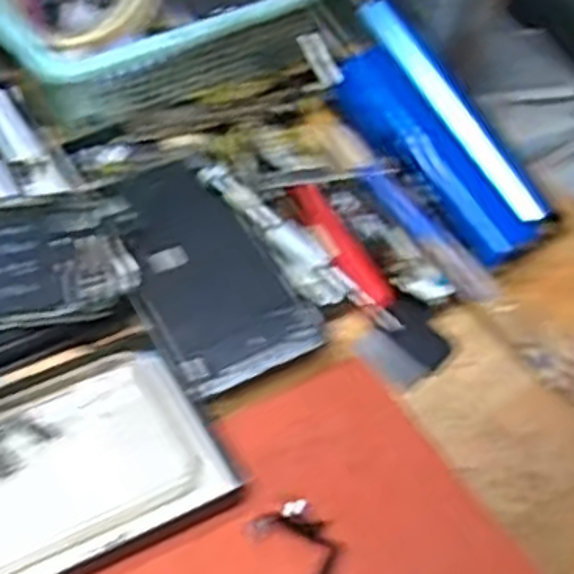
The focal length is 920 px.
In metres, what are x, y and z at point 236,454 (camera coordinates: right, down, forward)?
(-0.023, 0.076, 0.421)

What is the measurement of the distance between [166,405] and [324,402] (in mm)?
74

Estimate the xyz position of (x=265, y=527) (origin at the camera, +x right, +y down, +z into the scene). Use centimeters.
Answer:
(-1.0, 10.2, 39.4)

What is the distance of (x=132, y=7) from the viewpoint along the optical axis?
0.522 meters

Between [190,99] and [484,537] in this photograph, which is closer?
[484,537]

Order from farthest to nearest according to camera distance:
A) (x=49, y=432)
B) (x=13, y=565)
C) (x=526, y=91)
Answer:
(x=526, y=91) > (x=49, y=432) > (x=13, y=565)

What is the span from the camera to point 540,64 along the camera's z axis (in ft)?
2.326

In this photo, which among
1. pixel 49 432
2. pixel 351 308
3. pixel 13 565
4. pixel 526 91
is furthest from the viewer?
pixel 526 91

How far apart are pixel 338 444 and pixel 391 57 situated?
221 millimetres

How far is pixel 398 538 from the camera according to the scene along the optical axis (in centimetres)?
39.4

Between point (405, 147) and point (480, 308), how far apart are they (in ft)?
0.301

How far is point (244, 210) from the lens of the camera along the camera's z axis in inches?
18.82

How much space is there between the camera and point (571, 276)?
508 millimetres

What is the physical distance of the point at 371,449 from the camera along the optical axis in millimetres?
423

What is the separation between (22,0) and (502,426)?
0.366 meters

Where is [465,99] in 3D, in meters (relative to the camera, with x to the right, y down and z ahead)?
(0.095, -0.100, 0.502)

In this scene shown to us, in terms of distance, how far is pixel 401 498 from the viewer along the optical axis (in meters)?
0.407

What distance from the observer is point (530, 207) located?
1.622ft

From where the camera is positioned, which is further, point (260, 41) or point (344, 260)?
point (260, 41)

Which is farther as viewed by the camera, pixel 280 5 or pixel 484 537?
pixel 280 5

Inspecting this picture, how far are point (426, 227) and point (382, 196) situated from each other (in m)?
0.029

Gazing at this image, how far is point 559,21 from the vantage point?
2.763 ft
